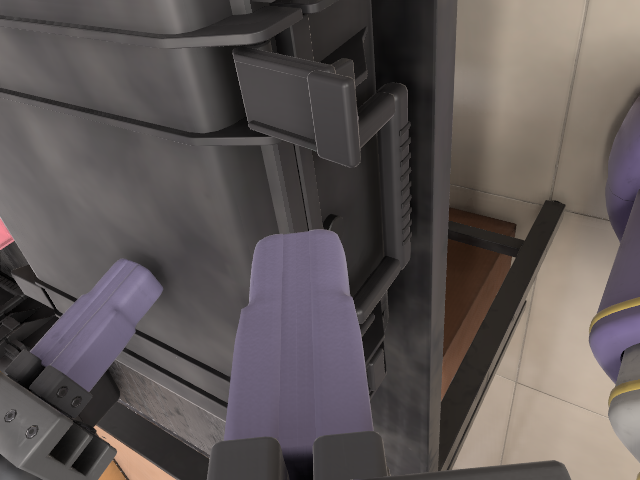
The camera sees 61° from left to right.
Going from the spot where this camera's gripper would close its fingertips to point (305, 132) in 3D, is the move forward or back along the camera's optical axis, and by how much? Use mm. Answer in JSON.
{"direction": "forward", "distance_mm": 20}

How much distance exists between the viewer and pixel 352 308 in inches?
4.07

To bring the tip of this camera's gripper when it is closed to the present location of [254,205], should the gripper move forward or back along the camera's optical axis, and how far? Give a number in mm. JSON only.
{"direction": "forward", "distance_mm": 63}

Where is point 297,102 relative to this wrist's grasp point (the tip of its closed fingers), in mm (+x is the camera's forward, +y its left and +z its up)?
(15, 2, 41)

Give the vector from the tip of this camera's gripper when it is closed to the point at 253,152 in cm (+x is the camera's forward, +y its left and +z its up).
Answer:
(5.4, 1.8, 3.4)

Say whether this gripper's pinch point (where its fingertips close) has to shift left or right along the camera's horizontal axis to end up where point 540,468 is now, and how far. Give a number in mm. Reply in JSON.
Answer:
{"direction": "right", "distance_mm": 31}

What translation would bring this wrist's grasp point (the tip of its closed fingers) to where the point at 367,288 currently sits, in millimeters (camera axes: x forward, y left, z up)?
(140, -28, -20)

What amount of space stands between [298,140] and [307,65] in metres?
0.022

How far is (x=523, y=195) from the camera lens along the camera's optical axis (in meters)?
1.129

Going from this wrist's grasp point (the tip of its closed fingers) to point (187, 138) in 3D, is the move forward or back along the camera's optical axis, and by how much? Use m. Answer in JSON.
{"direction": "forward", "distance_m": 0.040}

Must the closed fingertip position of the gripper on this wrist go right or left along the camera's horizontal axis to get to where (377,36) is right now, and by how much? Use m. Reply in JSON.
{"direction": "right", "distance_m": 0.031}

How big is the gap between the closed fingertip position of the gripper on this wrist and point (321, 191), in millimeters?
104

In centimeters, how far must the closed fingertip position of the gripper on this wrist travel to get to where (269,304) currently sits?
2.6

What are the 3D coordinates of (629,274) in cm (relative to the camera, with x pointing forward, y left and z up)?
(61.8, -35.5, -4.0)

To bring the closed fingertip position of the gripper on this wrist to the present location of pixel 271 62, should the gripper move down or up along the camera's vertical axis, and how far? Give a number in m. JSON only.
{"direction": "up", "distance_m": 0.051}

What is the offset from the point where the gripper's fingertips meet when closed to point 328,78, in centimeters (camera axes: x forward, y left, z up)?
(-0.2, -0.7, 4.3)

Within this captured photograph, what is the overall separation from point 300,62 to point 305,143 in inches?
0.87

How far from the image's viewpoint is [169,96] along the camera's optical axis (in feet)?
0.547

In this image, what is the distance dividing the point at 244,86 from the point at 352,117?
42 mm

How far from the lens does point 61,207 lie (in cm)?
26.4
